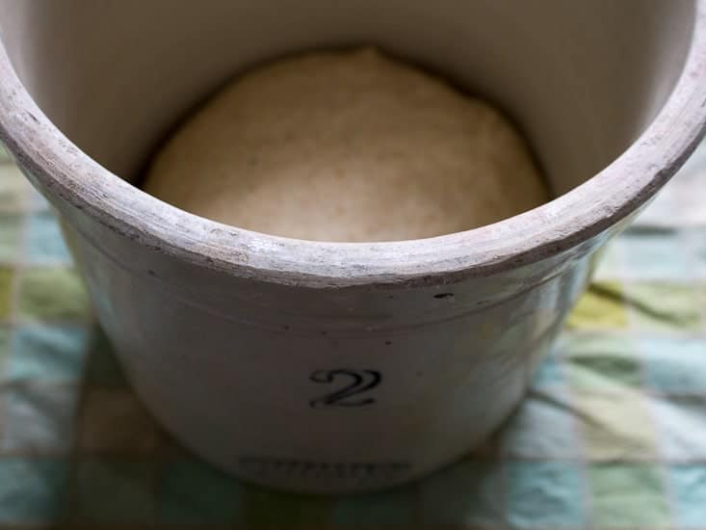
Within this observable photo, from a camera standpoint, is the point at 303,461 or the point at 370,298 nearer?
the point at 370,298

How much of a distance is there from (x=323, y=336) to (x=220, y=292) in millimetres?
45

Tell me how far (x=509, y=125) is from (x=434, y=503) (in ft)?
0.74

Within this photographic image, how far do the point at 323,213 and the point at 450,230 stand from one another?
0.23 feet

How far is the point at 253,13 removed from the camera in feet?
1.72

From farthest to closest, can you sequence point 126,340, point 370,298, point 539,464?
point 539,464
point 126,340
point 370,298

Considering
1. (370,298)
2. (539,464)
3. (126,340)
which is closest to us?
(370,298)

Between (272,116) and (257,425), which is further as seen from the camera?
(272,116)

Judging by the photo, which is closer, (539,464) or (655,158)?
(655,158)

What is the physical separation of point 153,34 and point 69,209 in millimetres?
207

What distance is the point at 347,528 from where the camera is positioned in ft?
1.65

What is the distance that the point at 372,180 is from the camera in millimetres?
509

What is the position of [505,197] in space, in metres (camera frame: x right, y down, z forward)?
(0.08, -0.04, 0.50)

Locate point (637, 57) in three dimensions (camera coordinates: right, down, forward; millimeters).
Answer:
(129, -95, 411)

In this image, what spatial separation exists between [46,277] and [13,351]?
0.06 metres

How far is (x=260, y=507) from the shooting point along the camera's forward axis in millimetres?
511

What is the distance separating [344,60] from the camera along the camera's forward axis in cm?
56

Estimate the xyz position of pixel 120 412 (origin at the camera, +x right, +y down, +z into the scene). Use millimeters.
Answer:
(-138, 88, 537)

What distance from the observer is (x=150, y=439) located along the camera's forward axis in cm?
53

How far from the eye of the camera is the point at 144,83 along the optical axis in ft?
1.65

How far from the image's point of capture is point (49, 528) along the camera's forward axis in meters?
0.49

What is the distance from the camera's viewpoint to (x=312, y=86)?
550mm

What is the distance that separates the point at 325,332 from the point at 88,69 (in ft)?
0.69
